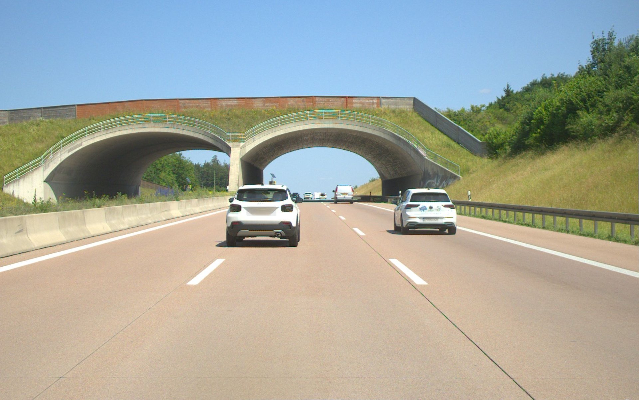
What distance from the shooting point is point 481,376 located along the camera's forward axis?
899 cm

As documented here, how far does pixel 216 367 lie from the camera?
370 inches

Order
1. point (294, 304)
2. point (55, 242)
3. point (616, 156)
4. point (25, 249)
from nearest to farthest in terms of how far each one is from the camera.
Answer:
1. point (294, 304)
2. point (25, 249)
3. point (55, 242)
4. point (616, 156)

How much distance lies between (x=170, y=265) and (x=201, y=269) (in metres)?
1.20

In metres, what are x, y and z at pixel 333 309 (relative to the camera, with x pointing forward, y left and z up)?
(13.66, -0.19, -1.35)

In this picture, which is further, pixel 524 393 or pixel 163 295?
pixel 163 295

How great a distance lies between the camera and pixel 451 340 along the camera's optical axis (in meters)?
11.1

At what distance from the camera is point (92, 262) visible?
2145 centimetres

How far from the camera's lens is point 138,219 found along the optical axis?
40.8 metres

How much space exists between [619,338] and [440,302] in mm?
3541

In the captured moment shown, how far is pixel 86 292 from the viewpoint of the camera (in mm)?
15618

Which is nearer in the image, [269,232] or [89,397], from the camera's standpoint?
[89,397]

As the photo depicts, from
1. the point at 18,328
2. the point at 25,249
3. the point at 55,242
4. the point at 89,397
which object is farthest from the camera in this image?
the point at 55,242

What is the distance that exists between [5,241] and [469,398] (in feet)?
57.1

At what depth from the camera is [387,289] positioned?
641 inches

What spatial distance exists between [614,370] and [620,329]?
2618 millimetres

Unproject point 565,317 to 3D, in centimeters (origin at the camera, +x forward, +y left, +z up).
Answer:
(1303, -284, -138)

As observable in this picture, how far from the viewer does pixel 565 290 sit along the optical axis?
1624 centimetres

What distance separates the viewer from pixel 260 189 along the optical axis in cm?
2597

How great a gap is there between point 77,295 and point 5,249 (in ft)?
28.7

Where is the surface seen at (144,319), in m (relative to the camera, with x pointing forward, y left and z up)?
(12.61, 1.92, -1.35)

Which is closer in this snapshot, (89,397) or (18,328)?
(89,397)

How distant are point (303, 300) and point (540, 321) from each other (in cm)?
339
